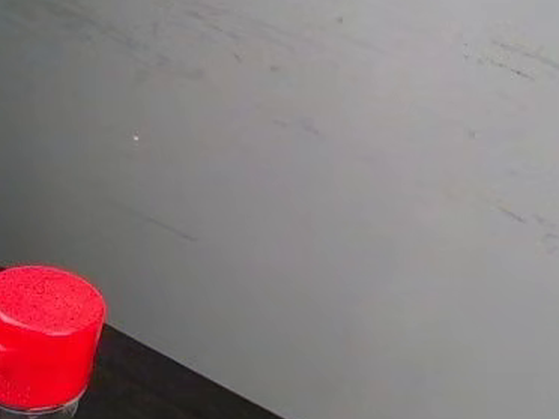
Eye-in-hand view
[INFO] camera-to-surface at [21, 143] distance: 29.4 inches
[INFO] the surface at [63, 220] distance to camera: 29.9 inches
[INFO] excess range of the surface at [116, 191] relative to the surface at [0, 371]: 23.6 inches
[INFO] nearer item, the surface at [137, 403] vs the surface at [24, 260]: the surface at [137, 403]
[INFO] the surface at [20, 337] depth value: 4.9 inches
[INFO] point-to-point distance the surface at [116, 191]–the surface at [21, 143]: 5.7 inches
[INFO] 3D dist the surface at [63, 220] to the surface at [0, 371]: 26.4 inches
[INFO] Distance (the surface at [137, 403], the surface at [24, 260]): 19.9 inches
